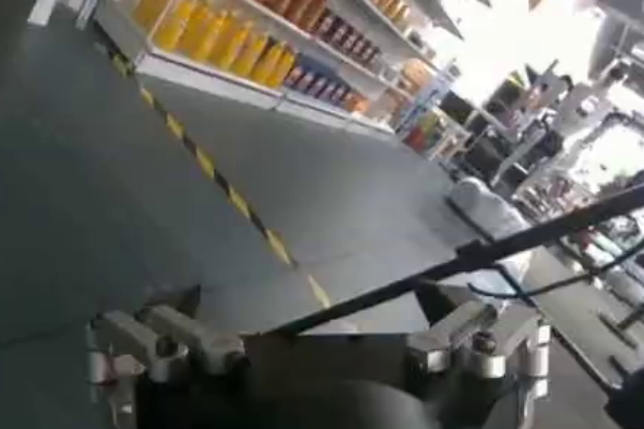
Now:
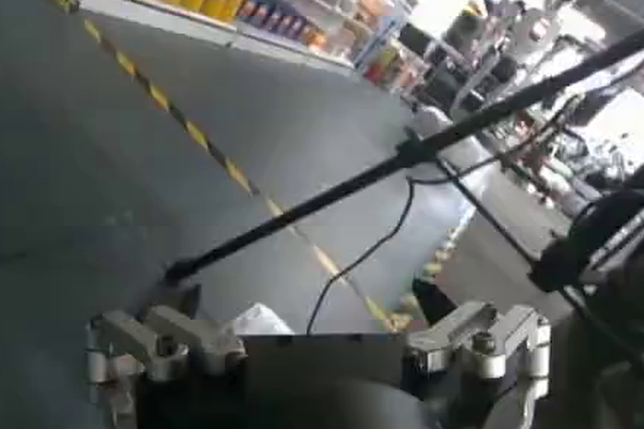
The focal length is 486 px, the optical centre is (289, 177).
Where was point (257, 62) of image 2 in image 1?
[300, 126]
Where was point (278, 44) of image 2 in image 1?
[320, 109]
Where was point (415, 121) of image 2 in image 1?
[454, 191]
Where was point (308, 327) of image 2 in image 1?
hidden
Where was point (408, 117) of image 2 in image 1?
[446, 185]
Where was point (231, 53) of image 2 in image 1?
[275, 117]
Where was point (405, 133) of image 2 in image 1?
[443, 202]
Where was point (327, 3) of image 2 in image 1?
[371, 72]
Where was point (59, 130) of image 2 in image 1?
[107, 195]
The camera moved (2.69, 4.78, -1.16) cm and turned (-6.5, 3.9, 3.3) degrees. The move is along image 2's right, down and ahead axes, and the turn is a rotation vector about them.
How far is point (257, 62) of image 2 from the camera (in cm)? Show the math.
Match in image 1: (300, 126)
Lens distortion: small
Corrected for the turn = (300, 126) rotated by (6.5, -3.9, -3.3) degrees = (262, 70)
Parallax in y = 70 - 62 = 8 px, too small to triangulate
Depth by eye ≈ 270.2 cm
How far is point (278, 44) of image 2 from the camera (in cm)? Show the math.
Match in image 1: (320, 109)
Lens distortion: small
Corrected for the turn = (320, 109) rotated by (6.5, -3.9, -3.3) degrees = (282, 51)
Parallax in y = 51 - 44 = 7 px, too small to triangulate
Depth by eye ≈ 291.6 cm
